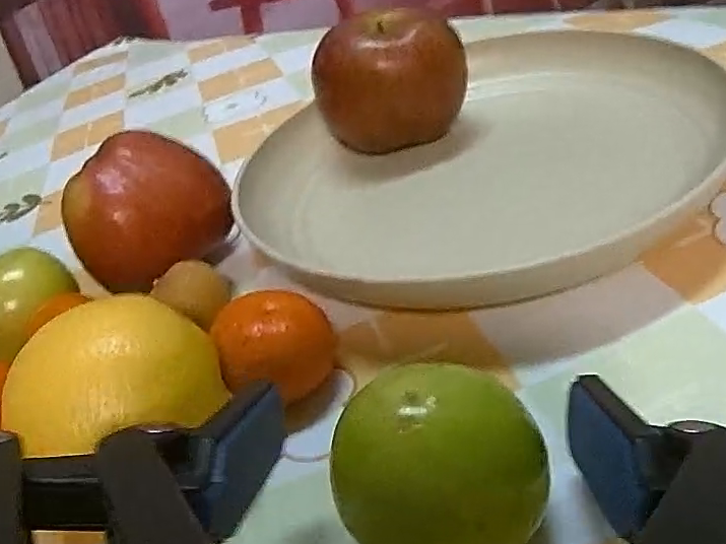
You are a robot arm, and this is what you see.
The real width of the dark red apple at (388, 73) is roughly 65mm.
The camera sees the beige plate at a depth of 296mm.
